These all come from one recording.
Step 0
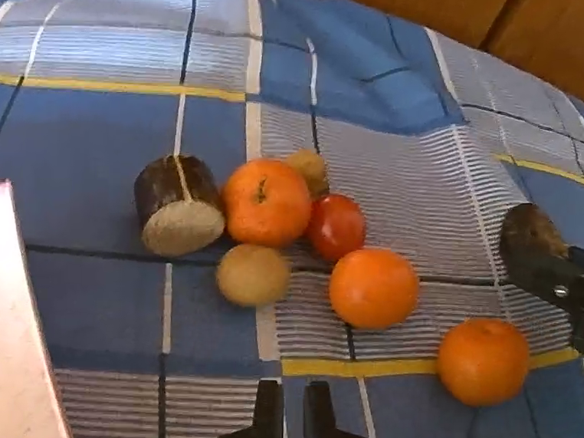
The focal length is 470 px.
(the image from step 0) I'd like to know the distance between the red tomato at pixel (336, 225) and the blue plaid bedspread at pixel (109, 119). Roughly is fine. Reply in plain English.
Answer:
The distance of the red tomato at pixel (336, 225) from the blue plaid bedspread at pixel (109, 119) is about 13 cm.
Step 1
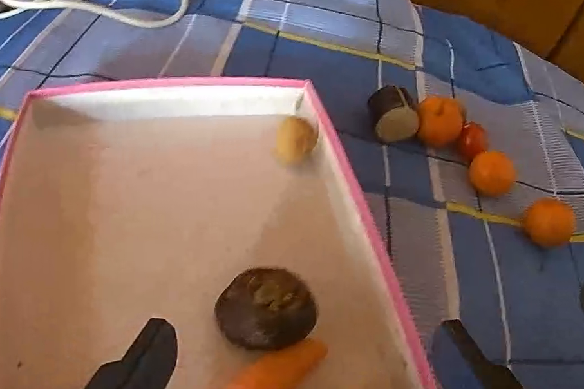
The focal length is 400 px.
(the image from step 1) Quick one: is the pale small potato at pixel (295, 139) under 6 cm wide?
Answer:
yes
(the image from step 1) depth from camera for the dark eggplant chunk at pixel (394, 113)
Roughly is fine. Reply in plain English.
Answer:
The range from the camera to the dark eggplant chunk at pixel (394, 113) is 26 cm.
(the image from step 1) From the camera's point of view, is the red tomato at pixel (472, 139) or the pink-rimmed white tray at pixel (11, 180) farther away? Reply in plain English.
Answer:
Comparing the pink-rimmed white tray at pixel (11, 180) with the red tomato at pixel (472, 139), the object at greater depth is the red tomato.
